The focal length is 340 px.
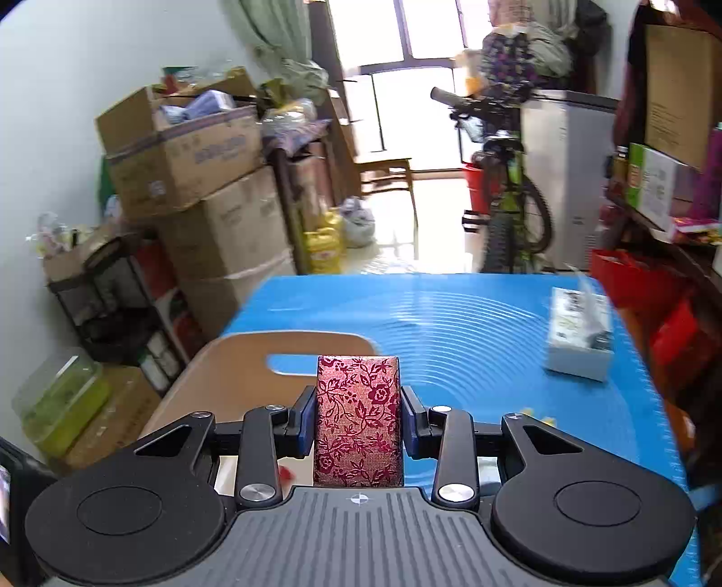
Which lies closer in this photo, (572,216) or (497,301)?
(497,301)

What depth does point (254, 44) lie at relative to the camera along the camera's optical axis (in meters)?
1.359

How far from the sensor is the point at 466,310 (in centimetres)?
51.4

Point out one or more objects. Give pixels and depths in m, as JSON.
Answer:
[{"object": "blue mat", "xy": [474, 334], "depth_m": 0.464}, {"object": "bicycle", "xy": [515, 199], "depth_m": 0.883}, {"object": "red flowered box", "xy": [359, 420], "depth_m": 0.118}, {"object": "tissue box", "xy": [580, 337], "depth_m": 0.346}]

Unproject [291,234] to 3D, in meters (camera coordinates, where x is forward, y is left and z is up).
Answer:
(1.322, 0.279, 0.340)

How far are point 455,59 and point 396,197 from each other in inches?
52.99

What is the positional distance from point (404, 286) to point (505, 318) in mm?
191

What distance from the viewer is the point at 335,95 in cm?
161.3

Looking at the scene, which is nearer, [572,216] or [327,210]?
[572,216]

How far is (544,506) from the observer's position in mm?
48

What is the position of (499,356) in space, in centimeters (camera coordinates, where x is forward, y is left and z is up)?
(42.2, -18.6, -5.1)

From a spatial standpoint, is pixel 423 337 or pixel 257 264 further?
pixel 257 264

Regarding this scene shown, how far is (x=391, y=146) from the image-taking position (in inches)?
108.91

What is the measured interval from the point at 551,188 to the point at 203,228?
1.433 meters

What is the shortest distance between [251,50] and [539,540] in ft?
7.076

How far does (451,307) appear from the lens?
525mm

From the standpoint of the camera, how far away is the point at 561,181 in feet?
3.765

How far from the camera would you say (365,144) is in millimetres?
2614
